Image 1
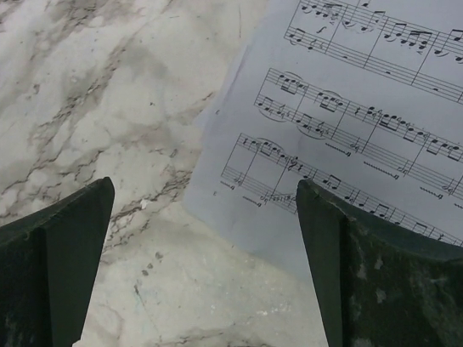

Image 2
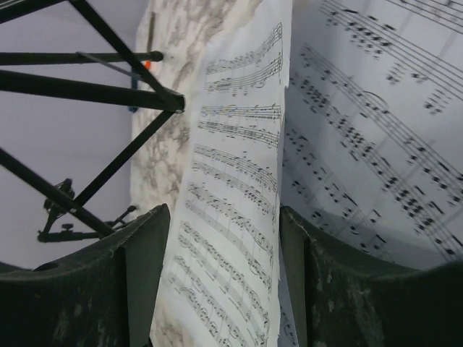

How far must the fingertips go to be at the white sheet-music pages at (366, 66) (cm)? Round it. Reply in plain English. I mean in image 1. Roughly 11 centimetres.
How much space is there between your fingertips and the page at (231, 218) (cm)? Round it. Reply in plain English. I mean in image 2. About 9 centimetres.
